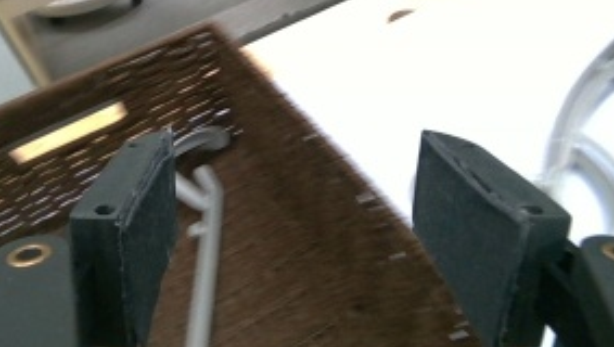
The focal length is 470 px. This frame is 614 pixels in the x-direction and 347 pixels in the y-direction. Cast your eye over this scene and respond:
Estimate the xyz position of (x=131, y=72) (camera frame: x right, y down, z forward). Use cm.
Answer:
(-12.3, -7.0, 31.3)

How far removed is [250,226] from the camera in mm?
346

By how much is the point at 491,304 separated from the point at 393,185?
29.0 centimetres

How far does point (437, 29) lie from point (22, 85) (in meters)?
1.25

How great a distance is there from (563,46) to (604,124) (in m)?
0.10

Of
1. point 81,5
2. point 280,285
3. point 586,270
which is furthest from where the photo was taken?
point 81,5

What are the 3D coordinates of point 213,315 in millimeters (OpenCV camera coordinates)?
(-61, 91, 305)

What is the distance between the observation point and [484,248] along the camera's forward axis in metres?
0.08

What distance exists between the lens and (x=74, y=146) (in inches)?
12.79

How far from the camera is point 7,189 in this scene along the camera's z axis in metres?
0.32

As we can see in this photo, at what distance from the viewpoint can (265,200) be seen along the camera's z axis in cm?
35.9

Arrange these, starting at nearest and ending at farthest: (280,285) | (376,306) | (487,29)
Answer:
(376,306) < (280,285) < (487,29)

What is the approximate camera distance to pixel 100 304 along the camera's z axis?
0.07 metres

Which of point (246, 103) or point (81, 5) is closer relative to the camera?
point (246, 103)

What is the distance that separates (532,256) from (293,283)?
9.90 inches

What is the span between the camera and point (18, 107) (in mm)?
285

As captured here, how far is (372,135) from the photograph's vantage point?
0.41 meters

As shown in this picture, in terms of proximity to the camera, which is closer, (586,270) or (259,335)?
(586,270)

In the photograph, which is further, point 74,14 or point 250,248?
point 74,14

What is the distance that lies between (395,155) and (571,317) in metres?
0.32

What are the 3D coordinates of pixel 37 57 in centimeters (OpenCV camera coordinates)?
(-91.1, -39.1, 147.0)

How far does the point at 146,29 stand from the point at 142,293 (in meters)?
1.75

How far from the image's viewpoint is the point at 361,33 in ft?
1.74
